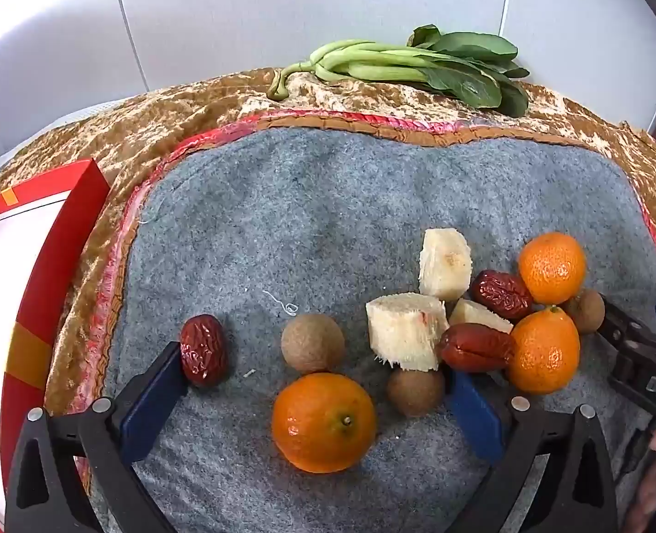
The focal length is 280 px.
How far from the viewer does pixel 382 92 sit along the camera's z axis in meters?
0.198

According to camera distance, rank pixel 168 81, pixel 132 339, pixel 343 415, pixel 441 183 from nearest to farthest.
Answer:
pixel 343 415, pixel 132 339, pixel 441 183, pixel 168 81

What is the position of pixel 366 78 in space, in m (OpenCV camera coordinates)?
(0.036, -0.163, 0.205)

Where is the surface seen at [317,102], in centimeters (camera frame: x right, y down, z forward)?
(-0.6, -12.2, 18.6)

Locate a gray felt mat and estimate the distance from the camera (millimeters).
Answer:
[325,217], 125 millimeters

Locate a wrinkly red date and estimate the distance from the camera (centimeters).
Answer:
(203, 349), 9.0 centimeters

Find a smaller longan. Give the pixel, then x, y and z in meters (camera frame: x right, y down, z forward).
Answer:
(415,393), at (0.029, 0.042, 0.083)

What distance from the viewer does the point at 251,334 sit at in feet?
0.346

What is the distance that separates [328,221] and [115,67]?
323 millimetres

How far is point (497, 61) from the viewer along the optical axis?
151 millimetres

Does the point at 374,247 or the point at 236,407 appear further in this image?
the point at 374,247

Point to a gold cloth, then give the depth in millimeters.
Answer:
(141, 130), 174 millimeters

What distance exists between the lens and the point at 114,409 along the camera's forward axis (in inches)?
2.23

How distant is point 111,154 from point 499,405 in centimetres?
27.1

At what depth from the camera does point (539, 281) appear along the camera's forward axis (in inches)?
3.64

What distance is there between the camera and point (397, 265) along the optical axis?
11.9 centimetres

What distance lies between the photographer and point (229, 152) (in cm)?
13.4

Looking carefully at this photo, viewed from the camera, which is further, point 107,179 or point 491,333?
point 107,179

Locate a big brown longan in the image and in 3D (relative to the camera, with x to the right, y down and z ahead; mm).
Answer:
(312, 342), at (-5, 24, 89)

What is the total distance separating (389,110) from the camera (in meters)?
0.188

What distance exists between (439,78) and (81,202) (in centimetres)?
27.5

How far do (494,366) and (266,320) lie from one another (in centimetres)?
8.7

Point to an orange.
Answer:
(324, 422)
